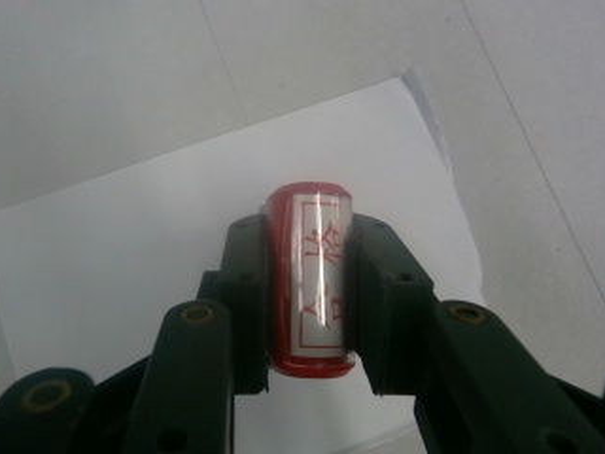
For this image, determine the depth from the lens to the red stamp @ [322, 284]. 0.089 m.
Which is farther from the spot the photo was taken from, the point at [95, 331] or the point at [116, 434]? The point at [95, 331].
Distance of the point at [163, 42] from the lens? 0.138 m.
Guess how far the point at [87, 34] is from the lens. 0.135 m.
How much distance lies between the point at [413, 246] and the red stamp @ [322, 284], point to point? 0.060 m.
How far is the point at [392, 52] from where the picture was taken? 0.150 m.
